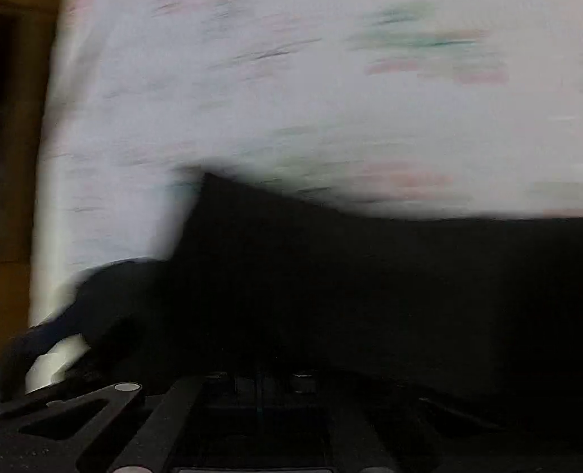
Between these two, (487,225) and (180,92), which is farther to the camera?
(180,92)

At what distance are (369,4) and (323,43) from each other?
0.034 m

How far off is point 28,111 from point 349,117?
89.3 centimetres

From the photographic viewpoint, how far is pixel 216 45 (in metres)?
0.269

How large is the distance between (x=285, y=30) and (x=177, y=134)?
11.9 centimetres

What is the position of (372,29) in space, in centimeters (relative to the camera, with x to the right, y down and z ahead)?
(4.1, -10.2, 18.5)

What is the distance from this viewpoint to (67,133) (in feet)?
1.470

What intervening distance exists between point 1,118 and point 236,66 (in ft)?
2.662

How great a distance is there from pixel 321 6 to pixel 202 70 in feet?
0.357

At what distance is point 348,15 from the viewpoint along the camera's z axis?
7.66 inches

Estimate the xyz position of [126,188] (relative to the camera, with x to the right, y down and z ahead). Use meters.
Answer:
(-0.147, -0.044, 0.352)

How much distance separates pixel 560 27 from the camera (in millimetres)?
125

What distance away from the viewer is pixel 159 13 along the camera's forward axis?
1.082ft

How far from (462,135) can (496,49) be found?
41 mm

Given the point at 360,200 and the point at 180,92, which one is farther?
the point at 180,92

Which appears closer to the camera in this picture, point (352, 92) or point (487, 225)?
point (487, 225)

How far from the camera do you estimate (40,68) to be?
80.9 centimetres

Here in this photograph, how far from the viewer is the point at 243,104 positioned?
24.7 cm

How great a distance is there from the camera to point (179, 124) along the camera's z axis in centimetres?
29.4

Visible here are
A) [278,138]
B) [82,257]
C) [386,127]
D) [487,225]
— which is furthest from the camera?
[82,257]

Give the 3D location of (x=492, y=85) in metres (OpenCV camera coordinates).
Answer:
(0.082, -0.061, 0.147)

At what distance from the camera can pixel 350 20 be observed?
19.4cm

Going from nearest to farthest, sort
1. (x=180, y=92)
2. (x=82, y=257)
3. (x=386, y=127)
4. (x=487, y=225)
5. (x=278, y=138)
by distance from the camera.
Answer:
1. (x=487, y=225)
2. (x=386, y=127)
3. (x=278, y=138)
4. (x=180, y=92)
5. (x=82, y=257)
